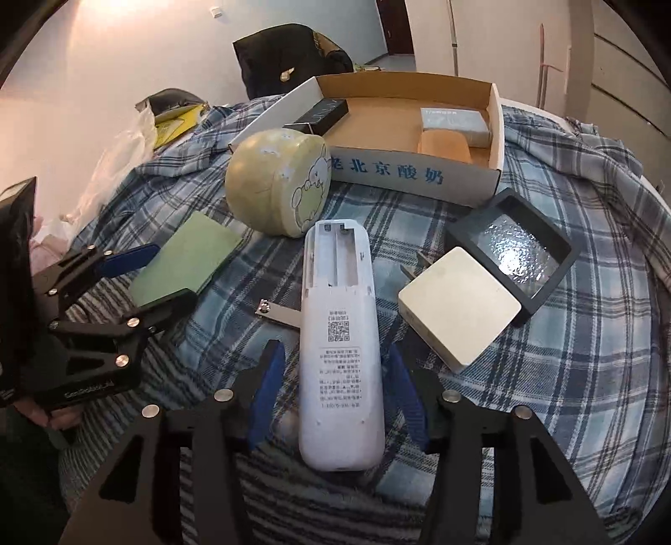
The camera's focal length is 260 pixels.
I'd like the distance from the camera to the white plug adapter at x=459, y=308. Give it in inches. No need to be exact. About 4 in.
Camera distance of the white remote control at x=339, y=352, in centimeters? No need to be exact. About 11 cm.
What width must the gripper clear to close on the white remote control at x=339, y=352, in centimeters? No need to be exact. About 4 cm.
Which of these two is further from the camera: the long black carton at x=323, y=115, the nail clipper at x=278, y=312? The long black carton.
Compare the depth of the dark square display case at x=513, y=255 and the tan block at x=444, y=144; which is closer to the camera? The dark square display case.
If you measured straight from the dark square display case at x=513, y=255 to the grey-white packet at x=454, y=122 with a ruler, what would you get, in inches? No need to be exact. About 5 in.
